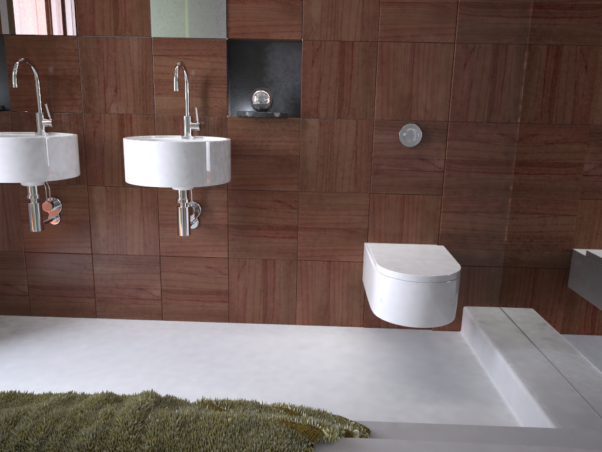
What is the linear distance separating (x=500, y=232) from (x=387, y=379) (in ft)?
2.81

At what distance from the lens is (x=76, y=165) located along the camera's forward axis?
213 centimetres

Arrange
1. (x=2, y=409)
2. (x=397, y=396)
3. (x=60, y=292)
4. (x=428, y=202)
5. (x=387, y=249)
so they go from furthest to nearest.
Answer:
(x=60, y=292) > (x=428, y=202) > (x=387, y=249) > (x=397, y=396) > (x=2, y=409)

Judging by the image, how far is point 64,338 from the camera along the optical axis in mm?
2264

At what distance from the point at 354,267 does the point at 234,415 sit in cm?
159

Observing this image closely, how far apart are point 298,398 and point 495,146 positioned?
1328 mm

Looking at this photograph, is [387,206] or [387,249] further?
[387,206]

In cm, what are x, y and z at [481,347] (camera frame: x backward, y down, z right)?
(-213, 50, 74)

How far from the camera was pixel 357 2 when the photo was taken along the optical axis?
2135mm

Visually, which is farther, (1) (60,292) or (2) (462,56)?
(1) (60,292)

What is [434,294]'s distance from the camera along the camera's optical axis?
1.83 meters

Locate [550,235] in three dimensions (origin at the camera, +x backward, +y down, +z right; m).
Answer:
(-1.89, 0.03, 0.90)

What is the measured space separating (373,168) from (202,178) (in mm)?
765

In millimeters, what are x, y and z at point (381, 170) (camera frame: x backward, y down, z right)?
(-2276, -243, 353)

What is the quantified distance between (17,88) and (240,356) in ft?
4.91

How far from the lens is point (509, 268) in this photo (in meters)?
2.27

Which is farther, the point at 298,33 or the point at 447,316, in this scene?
the point at 298,33

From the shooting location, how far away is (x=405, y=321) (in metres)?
1.88

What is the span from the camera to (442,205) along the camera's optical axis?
2296mm

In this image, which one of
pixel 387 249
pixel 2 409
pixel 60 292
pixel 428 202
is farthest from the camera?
pixel 60 292

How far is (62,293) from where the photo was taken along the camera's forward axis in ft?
8.05

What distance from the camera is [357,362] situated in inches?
82.9

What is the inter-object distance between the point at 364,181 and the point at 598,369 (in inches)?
45.0
